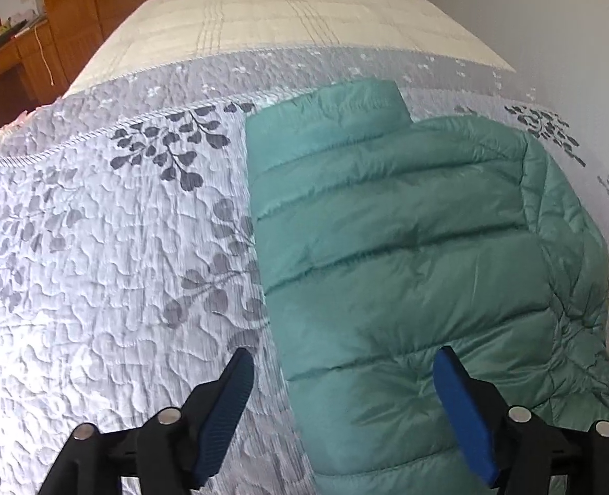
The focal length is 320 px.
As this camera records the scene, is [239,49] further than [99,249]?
Yes

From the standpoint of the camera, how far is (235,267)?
0.851 feet

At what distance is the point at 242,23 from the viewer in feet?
1.78

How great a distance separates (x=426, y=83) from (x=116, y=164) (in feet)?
1.46

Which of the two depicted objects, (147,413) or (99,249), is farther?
(99,249)

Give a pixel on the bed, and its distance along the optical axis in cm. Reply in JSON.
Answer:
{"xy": [291, 27], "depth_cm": 53.0}

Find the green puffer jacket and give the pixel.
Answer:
(396, 246)

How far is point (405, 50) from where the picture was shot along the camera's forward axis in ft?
1.64

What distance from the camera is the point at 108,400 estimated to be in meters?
0.20

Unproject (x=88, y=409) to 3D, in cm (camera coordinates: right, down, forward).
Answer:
(-17.8, 12.2, 19.1)

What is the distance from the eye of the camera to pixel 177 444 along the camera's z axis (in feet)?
0.21

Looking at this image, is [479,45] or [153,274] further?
[479,45]

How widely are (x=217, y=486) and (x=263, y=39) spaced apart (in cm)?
62.2

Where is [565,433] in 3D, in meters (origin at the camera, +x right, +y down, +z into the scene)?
(0.068, 0.049, 0.053)

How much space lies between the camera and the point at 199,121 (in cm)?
35.7

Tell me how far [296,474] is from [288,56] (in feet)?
1.74

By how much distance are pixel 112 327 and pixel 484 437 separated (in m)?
0.26

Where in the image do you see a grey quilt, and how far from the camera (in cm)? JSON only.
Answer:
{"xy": [72, 257], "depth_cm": 26.1}

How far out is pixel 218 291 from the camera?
24.7 cm

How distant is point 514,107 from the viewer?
0.44 metres
